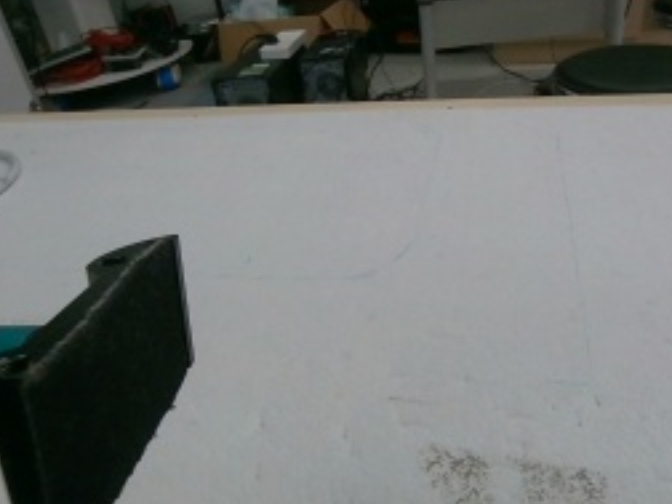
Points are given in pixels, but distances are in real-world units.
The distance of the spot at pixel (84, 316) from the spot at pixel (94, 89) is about 313 centimeters.
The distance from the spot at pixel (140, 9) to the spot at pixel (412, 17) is 147 centimeters.
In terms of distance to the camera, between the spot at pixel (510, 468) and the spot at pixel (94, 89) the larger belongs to the spot at pixel (94, 89).
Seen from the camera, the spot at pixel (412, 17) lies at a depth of 273 centimeters.
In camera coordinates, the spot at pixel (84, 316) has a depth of 7 centimeters.
